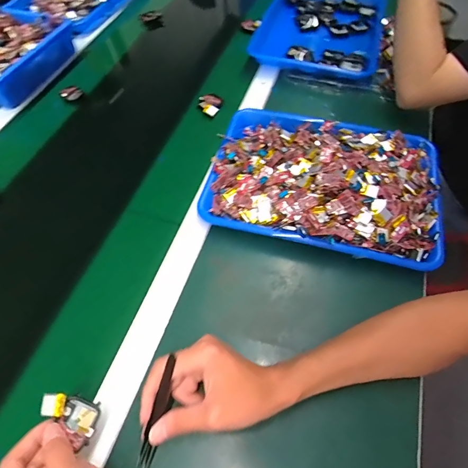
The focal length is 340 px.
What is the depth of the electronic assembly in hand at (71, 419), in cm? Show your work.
Endpoints: (40, 409), (94, 431)
Actual span ≈ 5.6 cm
Span in pixels = √((94 - 40)² + (431 - 409)²) = 58 px
Distance from the camera = focal length · actual span / span in pixels = 340 · 5.6 / 58 = 32.8 cm
